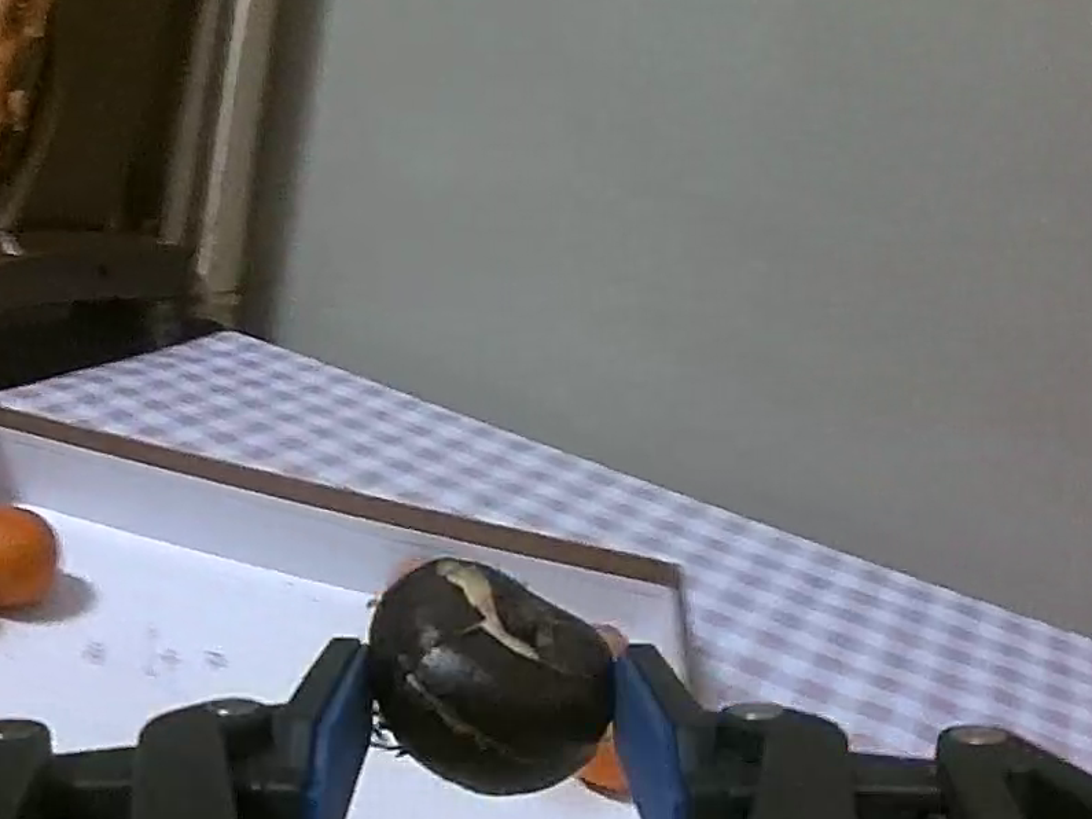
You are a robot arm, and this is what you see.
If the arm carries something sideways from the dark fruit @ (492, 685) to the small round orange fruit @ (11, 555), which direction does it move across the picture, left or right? Left
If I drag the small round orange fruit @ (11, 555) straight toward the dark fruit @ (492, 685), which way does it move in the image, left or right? Right
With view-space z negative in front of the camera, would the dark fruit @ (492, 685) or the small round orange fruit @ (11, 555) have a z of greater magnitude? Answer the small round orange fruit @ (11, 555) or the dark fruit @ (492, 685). The small round orange fruit
